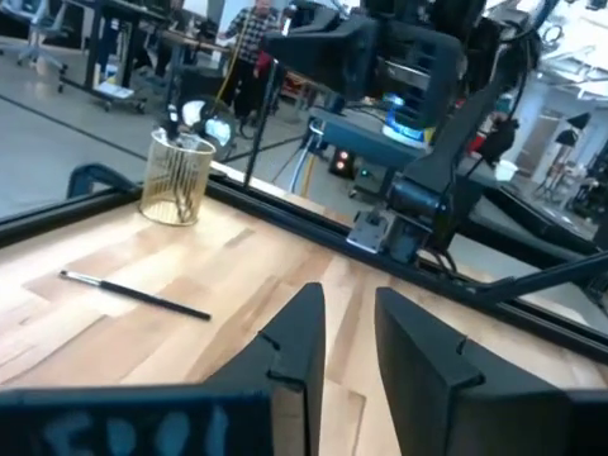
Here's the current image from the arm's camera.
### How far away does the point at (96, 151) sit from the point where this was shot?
I'd estimate 2.91 m.

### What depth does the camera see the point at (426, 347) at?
Approximately 0.07 m.

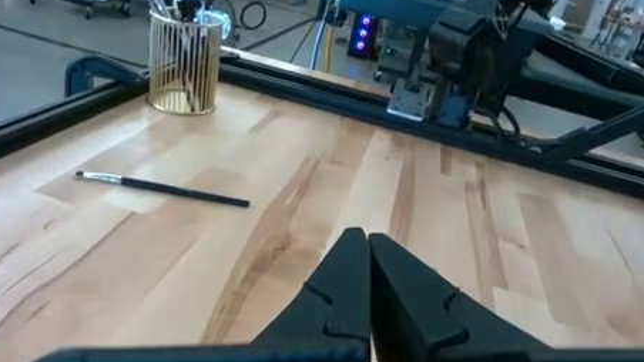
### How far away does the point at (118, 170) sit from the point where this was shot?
I'd estimate 0.39 m.

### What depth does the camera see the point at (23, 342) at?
Approximately 0.24 m.

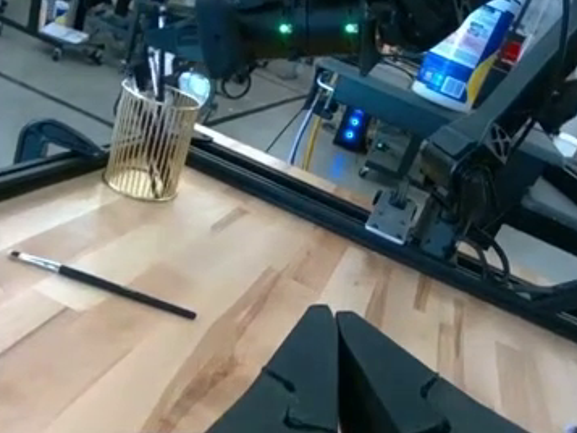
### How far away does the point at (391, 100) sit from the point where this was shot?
I'd estimate 0.89 m.

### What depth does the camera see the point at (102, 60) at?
Approximately 4.13 m.

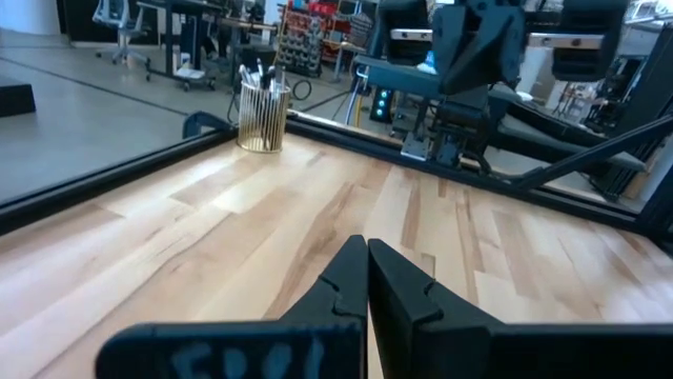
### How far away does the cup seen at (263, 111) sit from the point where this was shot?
I'd estimate 0.54 m.

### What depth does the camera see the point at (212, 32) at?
Approximately 4.00 m.

